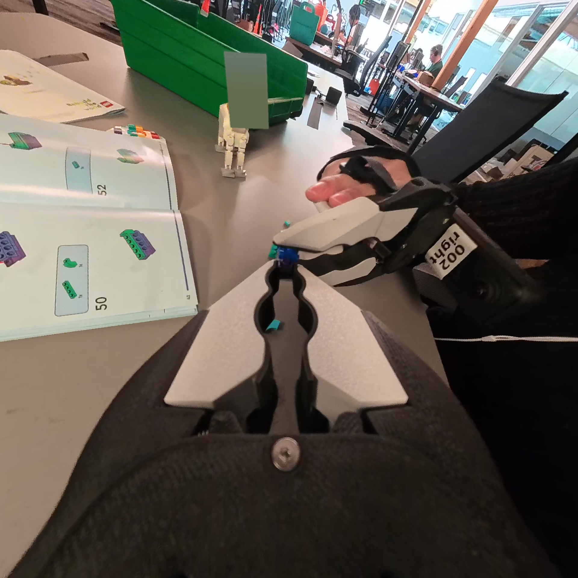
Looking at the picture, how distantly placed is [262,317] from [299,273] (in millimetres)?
35

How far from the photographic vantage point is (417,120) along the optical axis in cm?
432.5

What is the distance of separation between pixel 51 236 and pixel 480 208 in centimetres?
45.8

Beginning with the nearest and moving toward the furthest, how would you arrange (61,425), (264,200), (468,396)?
(61,425) < (468,396) < (264,200)

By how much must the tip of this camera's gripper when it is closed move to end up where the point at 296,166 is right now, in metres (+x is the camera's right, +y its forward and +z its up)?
(0.012, 0.266, 0.195)

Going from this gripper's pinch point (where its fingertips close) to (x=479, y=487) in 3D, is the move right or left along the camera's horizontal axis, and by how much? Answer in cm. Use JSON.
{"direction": "right", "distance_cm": 3.8}

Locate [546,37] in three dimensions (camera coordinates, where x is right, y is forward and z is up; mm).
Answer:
(4042, 3802, 3938)

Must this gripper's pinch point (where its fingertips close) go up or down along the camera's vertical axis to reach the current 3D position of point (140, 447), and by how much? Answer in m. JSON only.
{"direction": "down", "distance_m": 0.051}

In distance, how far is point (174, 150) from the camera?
0.327 metres

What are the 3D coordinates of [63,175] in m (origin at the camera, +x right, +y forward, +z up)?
(-0.194, 0.208, 0.097)

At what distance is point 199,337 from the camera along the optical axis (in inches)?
3.28

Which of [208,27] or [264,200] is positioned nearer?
[264,200]

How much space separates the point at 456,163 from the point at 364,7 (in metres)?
6.092

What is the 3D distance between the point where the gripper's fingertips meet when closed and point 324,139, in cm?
52.8

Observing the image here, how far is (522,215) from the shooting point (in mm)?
290

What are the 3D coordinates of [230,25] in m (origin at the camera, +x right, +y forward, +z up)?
(-0.122, 0.504, 0.548)

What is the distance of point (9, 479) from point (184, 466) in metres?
0.133

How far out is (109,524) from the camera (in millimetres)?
41

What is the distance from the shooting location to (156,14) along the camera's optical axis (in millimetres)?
370

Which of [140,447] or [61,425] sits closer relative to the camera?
[140,447]

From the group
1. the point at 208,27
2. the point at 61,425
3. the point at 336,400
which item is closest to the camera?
the point at 336,400

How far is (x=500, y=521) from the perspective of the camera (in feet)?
0.146

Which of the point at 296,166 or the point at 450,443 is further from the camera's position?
the point at 296,166

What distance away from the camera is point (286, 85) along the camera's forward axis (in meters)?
0.526

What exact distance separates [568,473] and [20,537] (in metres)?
0.297

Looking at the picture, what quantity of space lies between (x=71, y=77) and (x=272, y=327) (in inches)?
19.36

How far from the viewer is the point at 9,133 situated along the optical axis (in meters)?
0.210
